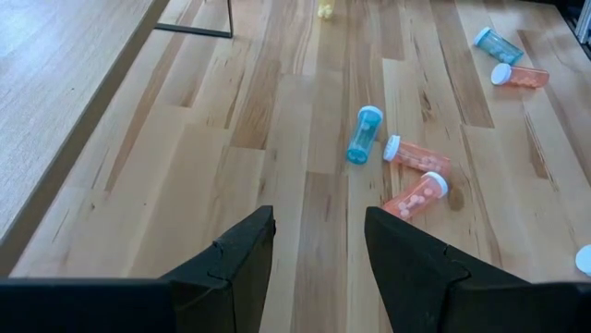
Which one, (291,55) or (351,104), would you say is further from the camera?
(291,55)

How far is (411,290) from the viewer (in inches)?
2.94

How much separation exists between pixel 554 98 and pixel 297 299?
0.419m

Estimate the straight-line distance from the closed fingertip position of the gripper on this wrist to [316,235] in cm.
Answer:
16.9

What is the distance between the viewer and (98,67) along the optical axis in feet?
0.518

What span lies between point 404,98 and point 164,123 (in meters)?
0.283

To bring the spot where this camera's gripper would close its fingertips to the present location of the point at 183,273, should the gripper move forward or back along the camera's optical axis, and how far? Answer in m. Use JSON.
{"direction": "back", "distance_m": 0.049}

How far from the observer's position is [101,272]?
0.243m

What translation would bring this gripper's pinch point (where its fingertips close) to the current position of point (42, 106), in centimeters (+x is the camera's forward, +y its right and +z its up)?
(3.3, -13.3, 4.9)

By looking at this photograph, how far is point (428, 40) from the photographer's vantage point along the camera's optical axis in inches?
17.06

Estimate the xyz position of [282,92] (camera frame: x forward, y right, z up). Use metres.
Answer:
(0.359, -0.018, 0.092)

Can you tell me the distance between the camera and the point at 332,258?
10.37 inches

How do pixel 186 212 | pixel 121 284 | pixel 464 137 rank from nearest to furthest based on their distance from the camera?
pixel 121 284
pixel 186 212
pixel 464 137

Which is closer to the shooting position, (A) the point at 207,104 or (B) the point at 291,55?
(A) the point at 207,104

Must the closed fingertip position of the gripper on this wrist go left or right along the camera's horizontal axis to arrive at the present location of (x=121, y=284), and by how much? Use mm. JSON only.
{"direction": "left", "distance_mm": 30}

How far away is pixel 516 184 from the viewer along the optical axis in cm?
31.7

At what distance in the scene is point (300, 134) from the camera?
32.8cm

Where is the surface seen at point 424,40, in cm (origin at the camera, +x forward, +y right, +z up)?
(43.3, 18.5, 18.7)

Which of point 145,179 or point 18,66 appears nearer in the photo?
point 18,66

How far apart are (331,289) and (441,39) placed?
39.2cm

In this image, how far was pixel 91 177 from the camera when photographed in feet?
0.934

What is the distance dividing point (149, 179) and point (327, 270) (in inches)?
7.41

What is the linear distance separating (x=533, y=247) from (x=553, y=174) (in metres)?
0.100

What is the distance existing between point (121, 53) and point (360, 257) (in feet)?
0.765

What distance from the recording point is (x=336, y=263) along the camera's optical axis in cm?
26.2

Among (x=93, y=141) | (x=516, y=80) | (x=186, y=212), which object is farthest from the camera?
(x=516, y=80)

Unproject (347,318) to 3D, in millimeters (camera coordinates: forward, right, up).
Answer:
(240, 41, -121)
